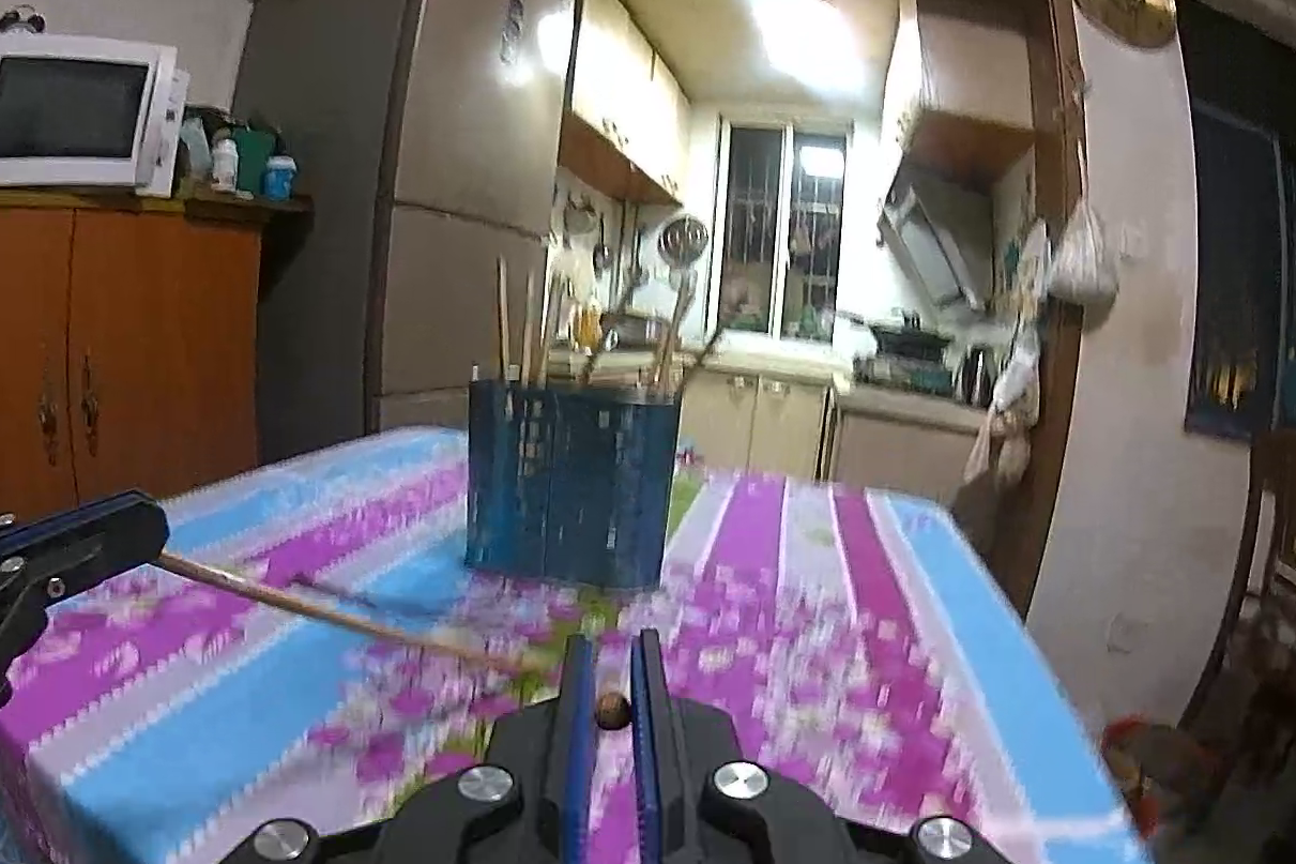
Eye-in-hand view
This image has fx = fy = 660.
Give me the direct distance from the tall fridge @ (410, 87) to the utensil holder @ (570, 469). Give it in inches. I get 37 inches.
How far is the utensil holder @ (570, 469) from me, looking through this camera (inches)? 17 inches or so.
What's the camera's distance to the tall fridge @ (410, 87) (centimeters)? Approximately 95 centimeters.
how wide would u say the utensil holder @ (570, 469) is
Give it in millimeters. Roughly 139 millimeters.
